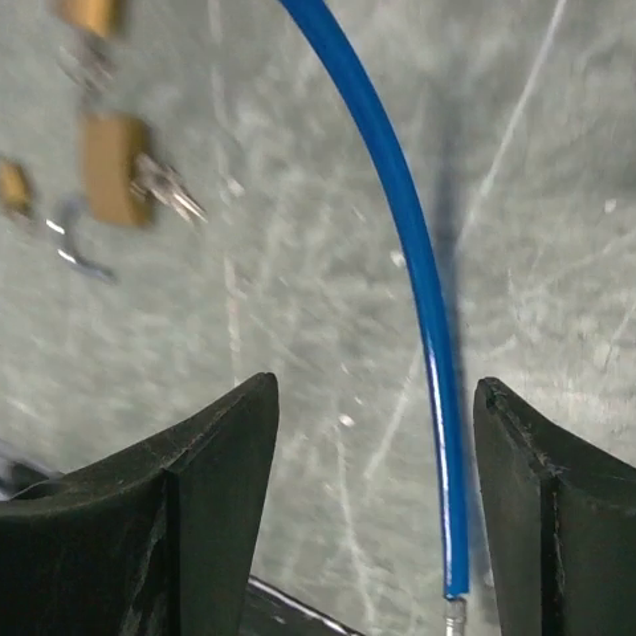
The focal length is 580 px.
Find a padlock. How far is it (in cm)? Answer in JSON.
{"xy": [117, 135], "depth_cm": 34.4}
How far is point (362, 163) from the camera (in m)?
0.27
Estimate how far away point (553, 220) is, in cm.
22.6
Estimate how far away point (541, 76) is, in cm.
21.8
